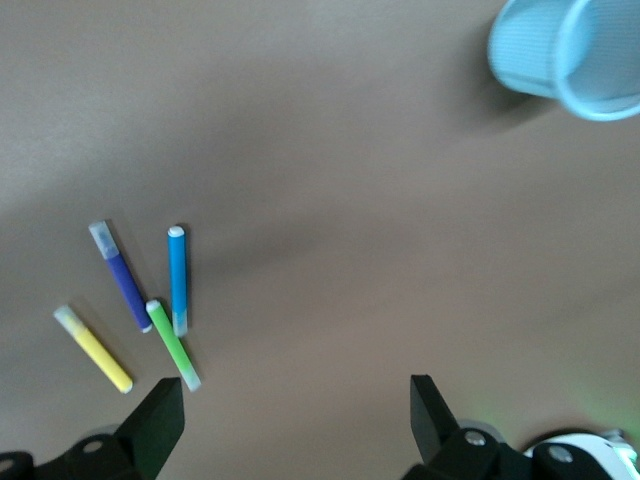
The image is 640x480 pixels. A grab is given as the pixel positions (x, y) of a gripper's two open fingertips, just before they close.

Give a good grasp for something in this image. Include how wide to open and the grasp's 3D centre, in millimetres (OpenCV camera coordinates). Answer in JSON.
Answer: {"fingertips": [[152, 285], [208, 304]], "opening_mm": 61, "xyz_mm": [-152, 58, 415]}

